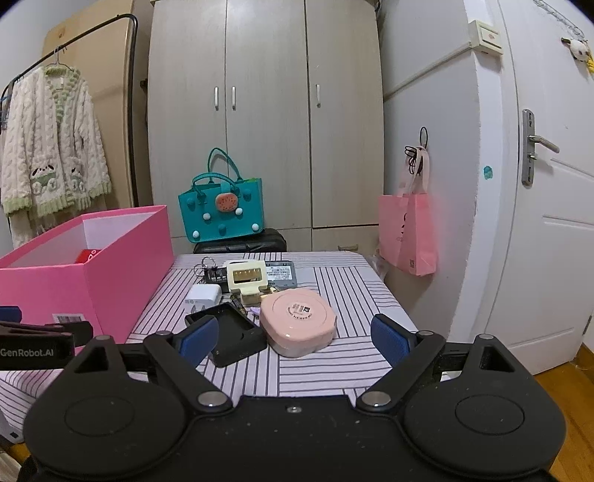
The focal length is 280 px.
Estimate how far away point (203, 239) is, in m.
1.031
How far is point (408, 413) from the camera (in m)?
0.050
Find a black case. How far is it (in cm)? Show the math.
Location: (269, 241)
Opposite edges: (204, 242), (285, 240)
Size in the image = √((285 - 204)² + (242 - 240)²) = 81 px
True size ≈ 31.4 cm
Distance from the camera = focal length × true size / size in the image = 280 × 31.4 / 81 = 108.5 cm
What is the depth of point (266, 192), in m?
1.182
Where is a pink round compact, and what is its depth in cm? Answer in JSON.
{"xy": [297, 320], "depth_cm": 27.3}
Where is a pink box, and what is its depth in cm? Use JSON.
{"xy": [110, 288], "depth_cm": 25.1}
